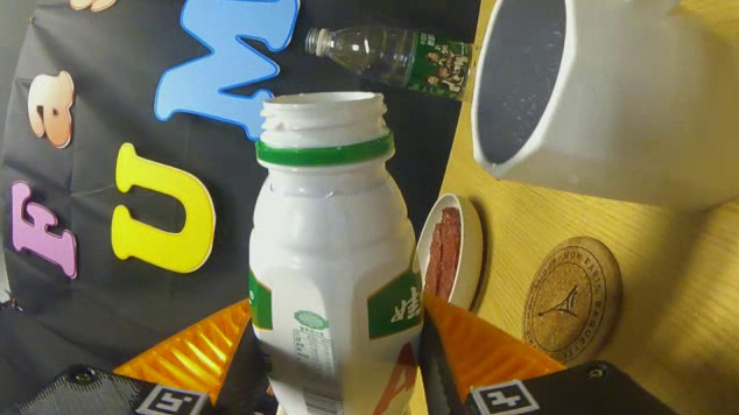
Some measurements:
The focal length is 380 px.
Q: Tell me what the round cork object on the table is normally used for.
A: It is normally used as a coaster to protect the table from a cup or glass.
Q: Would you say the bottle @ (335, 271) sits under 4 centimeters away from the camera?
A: No
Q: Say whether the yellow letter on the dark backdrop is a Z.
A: No, the yellow letter is a U.
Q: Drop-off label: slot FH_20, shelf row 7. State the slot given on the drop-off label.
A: The slot on the label is FH_20.
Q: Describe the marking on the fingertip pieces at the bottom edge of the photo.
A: They carry square black-and-white fiducial-style tags.
